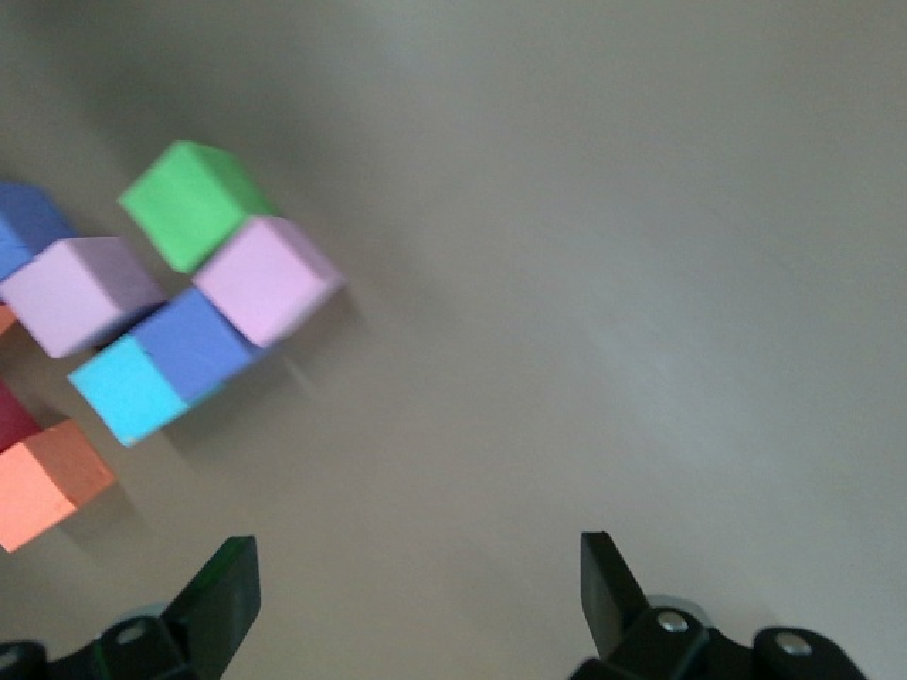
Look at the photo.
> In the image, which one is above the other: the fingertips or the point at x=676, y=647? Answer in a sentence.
The fingertips appear above the point at x=676, y=647 in the image.
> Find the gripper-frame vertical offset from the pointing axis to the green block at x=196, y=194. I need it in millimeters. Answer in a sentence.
In gripper coordinates, the vertical correction needed to align with the green block at x=196, y=194 is 131 millimeters up.
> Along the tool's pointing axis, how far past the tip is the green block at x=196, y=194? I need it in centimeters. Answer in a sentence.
Moving straight along its axis, the tool tip reaches the level of the green block at x=196, y=194 after 19.6 centimeters.
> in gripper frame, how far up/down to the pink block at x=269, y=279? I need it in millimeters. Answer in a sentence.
In gripper coordinates, the vertical correction needed to align with the pink block at x=269, y=279 is 78 millimeters up.
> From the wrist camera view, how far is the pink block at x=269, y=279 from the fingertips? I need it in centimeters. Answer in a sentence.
Measured from the fingertips, the pink block at x=269, y=279 is 23.3 centimeters away.
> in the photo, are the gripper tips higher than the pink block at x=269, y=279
No.
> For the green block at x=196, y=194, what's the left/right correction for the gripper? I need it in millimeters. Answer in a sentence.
Laterally, the green block at x=196, y=194 lies away from the gripper tips by 151 millimeters left.
